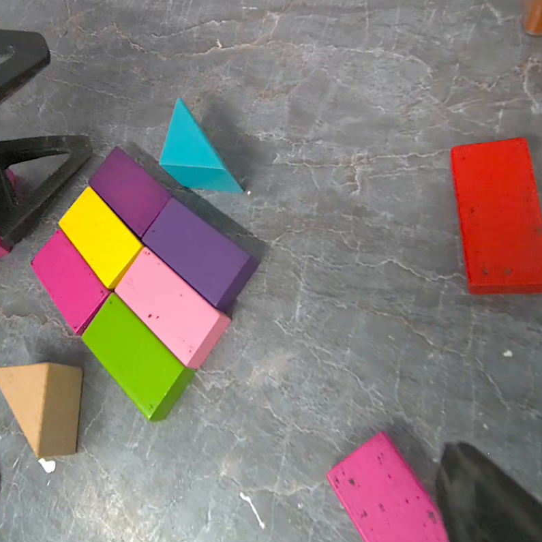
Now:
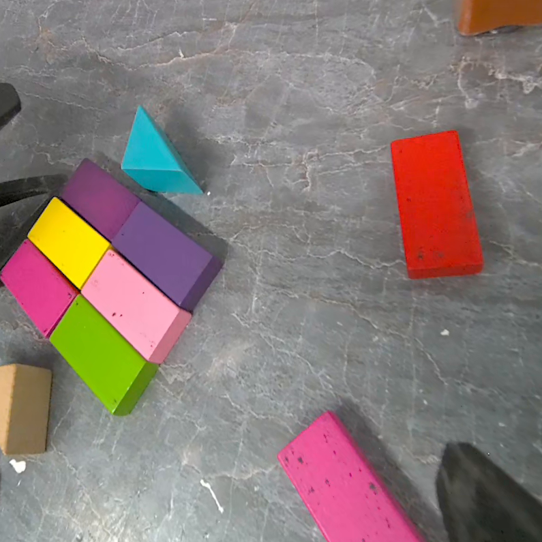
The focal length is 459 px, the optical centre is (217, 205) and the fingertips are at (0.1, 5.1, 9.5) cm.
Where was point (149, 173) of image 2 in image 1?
[188, 170]
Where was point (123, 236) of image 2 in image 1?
[154, 233]
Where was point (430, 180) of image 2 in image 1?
[495, 190]
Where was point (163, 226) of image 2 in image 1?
[199, 225]
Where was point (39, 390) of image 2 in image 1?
[70, 389]
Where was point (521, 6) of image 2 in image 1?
out of view
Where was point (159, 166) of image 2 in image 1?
[200, 163]
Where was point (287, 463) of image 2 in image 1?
[337, 484]
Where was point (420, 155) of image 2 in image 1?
[483, 162]
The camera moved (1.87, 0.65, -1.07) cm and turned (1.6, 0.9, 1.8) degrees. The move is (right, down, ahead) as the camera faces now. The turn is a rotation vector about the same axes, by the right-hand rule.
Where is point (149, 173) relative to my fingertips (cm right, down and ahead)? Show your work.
Match in image 1: (188, 170)
Lens distortion: small
With the camera's turn undone = (188, 170) rotated by (-1.6, -0.9, -1.8) degrees = (180, 184)
Parallax in x = 180 - 149 = 31 px
Pixels from centre = 180 - 217 = -37 px
Depth = (focal length · move right - pixels from centre · move ahead) / parallax = (459 · 1.87 - (-37) · (-1.07)) / 31 = (858.33 - 39.59) / 31 = 818.74 / 31 = 26.4 cm
Right of the camera = (x - centre x) · depth / focal length = (149 - 217) · 26.4 / 459 = -3.9 cm
Down from the camera = (y - centre y) · depth / focal length = (173 - 205) · 26.4 / 459 = -1.8 cm
Offset = (right, down, depth) - fingertips = (-3.9, -1.8, 26.4) - (0.1, 5.1, 9.5) = (-4.0, -6.9, 16.9) cm
If I closed now, would that point be between the fingertips? no
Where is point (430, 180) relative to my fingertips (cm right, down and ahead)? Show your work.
Match in image 1: (495, 190)
Lens distortion: small
With the camera's turn undone = (495, 190) rotated by (-1.6, -0.9, -1.8) degrees = (485, 194)
Parallax in x = 485 - 430 = 55 px
Pixels from centre = 485 - 217 = 268 px
Depth = (focal length · move right - pixels from centre · move ahead) / parallax = (459 · 1.87 - 268 · (-1.07)) / 55 = (858.33 - (-286.76)) / 55 = 1145.09 / 55 = 20.8 cm
Right of the camera = (x - centre x) · depth / focal length = (430 - 217) · 20.8 / 459 = 9.7 cm
Down from the camera = (y - centre y) · depth / focal length = (180 - 205) · 20.8 / 459 = -1.1 cm
Offset = (right, down, depth) - fingertips = (9.7, -1.1, 20.8) - (0.1, 5.1, 9.5) = (9.6, -6.2, 11.3) cm
If I closed now, would that point be between the fingertips? no
